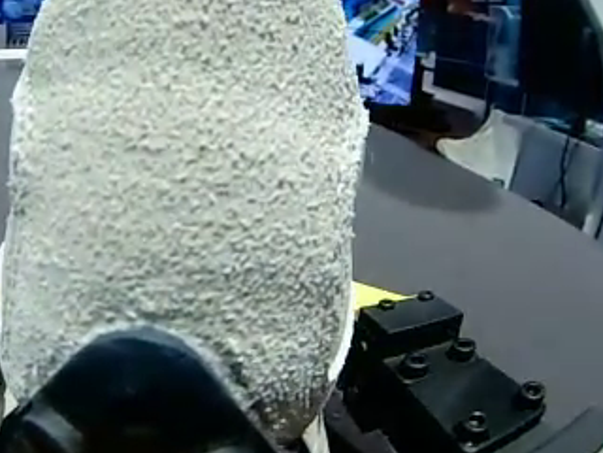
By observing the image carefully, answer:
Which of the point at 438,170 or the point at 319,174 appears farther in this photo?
the point at 438,170

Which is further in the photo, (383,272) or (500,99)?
(500,99)

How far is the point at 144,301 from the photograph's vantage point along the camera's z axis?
0.166 ft

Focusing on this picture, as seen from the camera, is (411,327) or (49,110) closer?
(49,110)

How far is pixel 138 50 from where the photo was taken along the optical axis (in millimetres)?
46

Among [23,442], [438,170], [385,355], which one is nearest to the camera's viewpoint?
[23,442]

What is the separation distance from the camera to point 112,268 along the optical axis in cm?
4.9

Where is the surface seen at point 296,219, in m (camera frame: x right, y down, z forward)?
(-0.001, -0.001, 0.057)

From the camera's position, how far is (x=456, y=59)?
14.941ft

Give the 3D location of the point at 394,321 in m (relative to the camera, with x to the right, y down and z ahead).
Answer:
(0.020, 0.020, 0.079)

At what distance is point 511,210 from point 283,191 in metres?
0.31

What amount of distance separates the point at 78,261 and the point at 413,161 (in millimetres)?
383

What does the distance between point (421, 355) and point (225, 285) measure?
43 millimetres

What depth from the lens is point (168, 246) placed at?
5.0cm

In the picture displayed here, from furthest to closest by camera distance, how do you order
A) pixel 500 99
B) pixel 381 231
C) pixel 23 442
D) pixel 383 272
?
pixel 500 99 → pixel 381 231 → pixel 383 272 → pixel 23 442

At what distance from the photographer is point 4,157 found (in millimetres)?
247

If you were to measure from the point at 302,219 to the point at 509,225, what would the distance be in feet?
0.89

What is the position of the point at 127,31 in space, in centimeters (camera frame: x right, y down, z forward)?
(-2.3, -2.6, 4.5)

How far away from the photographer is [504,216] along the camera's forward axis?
0.956 ft

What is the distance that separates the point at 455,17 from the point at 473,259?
5.27 meters

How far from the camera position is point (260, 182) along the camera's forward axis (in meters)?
0.05

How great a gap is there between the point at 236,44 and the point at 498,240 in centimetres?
25.0

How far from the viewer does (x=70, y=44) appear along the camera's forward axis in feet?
0.14
